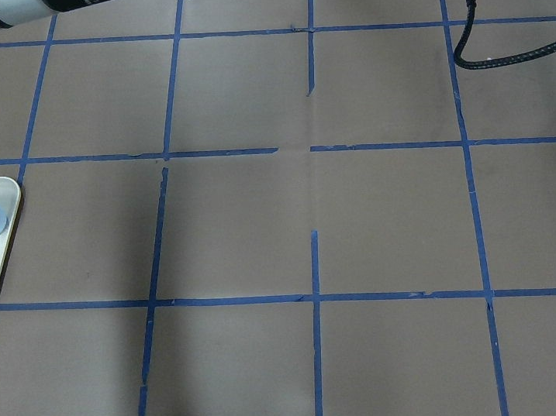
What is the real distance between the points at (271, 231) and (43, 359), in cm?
37.0
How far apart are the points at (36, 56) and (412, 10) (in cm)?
69.1
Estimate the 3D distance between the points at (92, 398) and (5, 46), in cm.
64.9
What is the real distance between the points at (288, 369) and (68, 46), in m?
0.691
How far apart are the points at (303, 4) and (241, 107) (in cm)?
24.0
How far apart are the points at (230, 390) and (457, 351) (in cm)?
31.6
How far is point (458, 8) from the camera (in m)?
0.985
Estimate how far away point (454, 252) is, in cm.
80.0
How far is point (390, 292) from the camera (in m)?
0.782
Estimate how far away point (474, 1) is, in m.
0.976
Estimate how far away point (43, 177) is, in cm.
88.9
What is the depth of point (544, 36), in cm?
94.6
